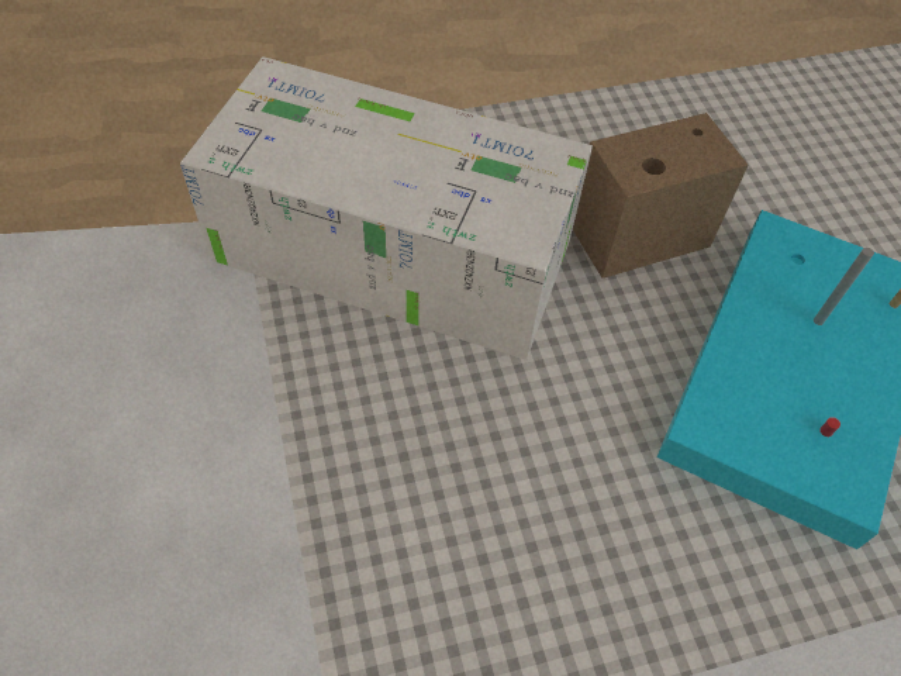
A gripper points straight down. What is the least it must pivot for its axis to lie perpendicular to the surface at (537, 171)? 0°
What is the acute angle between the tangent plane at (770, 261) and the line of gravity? 90°
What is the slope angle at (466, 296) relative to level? 90°
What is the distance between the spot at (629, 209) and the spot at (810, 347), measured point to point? 5.3 inches
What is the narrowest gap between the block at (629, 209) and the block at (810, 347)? 0.8 inches
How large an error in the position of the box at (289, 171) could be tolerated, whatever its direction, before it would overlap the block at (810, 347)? 3.7 inches
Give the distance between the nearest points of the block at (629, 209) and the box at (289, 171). 0.3 inches
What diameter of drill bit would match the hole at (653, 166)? 0.6 inches
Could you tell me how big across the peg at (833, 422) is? 0.3 inches
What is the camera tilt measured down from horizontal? 56°
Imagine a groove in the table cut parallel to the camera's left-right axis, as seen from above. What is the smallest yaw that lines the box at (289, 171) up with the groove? 20°
